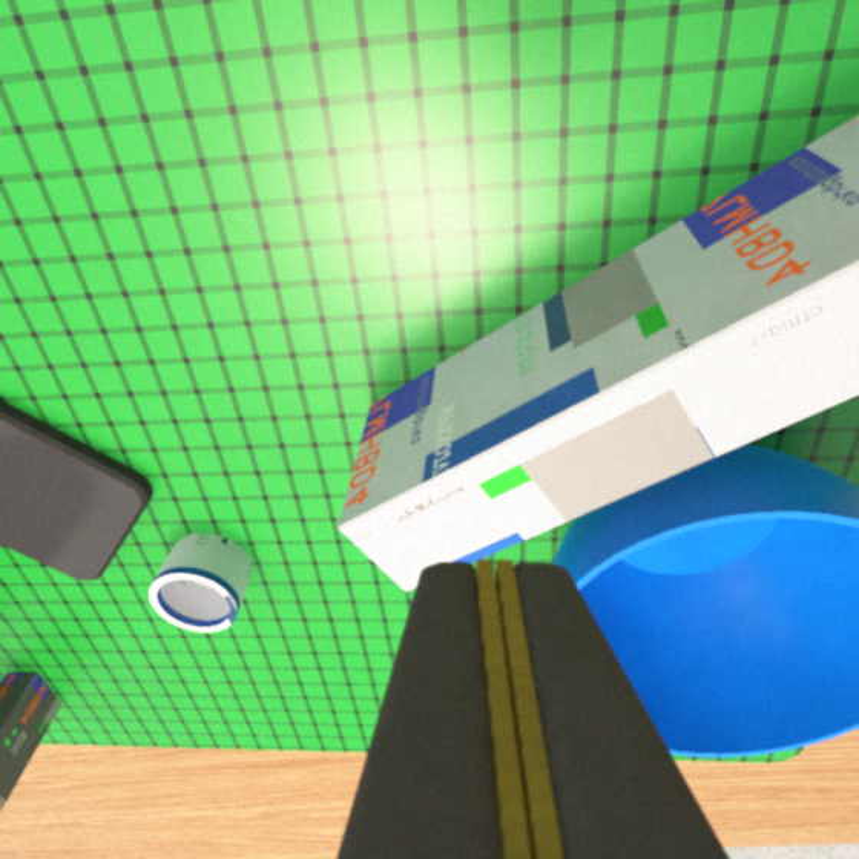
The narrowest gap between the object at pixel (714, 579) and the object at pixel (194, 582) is 12.5 cm.
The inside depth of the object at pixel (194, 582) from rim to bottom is 2.0 cm.
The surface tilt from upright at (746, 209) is 0°.
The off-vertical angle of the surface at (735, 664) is 21°.
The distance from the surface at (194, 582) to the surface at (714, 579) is 22.1 cm.
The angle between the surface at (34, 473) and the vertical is 90°.
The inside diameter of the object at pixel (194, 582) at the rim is 3.0 cm.
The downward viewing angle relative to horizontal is 54°.
